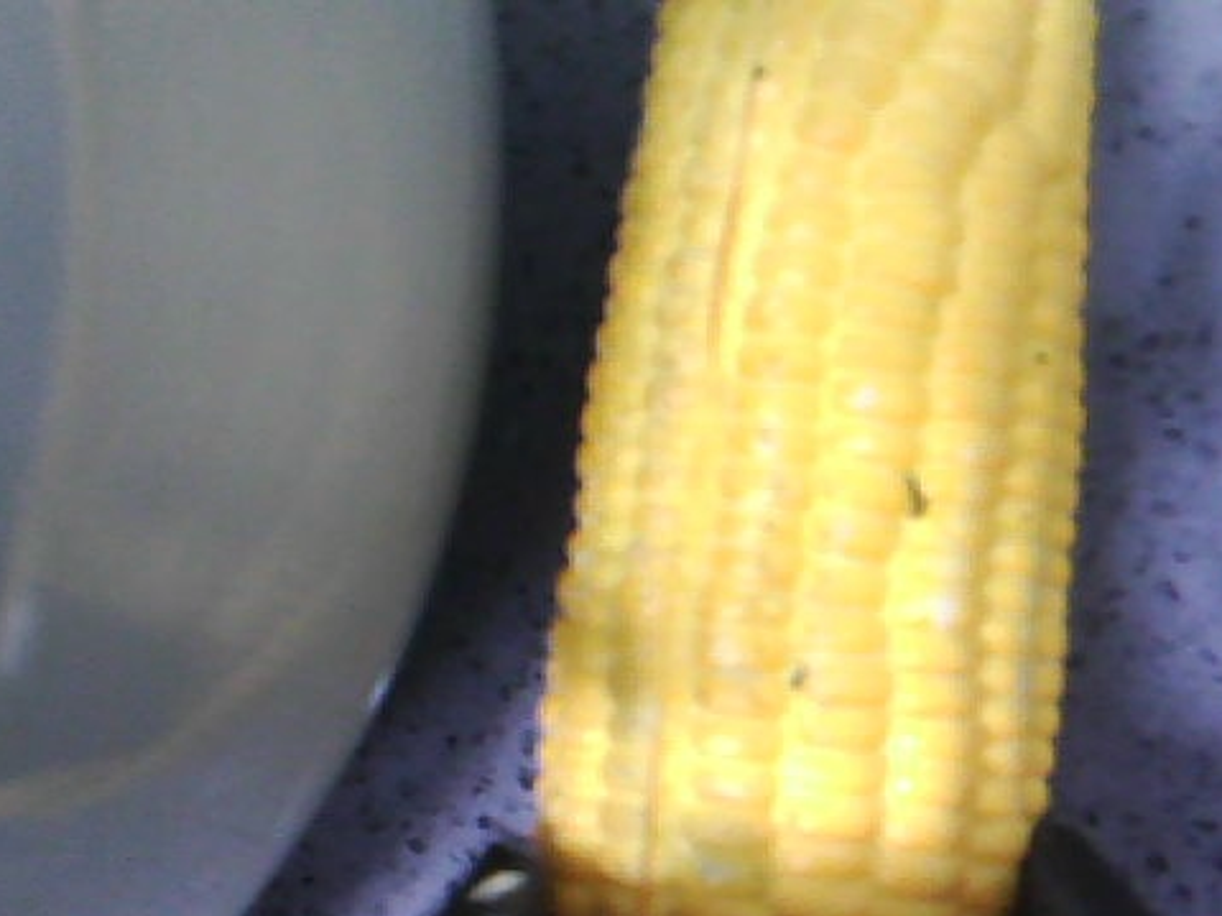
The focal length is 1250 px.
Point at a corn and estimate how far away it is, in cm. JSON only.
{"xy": [815, 511], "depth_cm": 9.8}
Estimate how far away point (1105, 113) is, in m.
0.146
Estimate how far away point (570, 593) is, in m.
0.106
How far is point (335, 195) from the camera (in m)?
0.102
